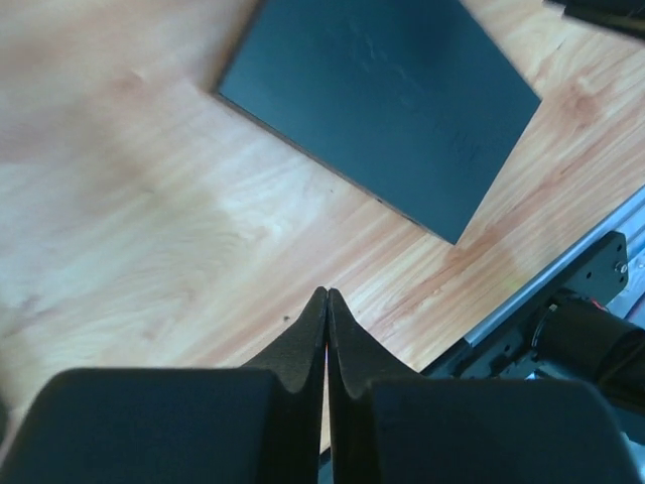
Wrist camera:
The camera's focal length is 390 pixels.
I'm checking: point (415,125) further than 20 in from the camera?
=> no
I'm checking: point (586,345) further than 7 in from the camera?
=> yes
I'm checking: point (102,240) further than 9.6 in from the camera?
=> no
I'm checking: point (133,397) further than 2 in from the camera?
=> no
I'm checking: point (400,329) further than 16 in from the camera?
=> no
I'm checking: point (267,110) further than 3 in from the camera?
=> yes
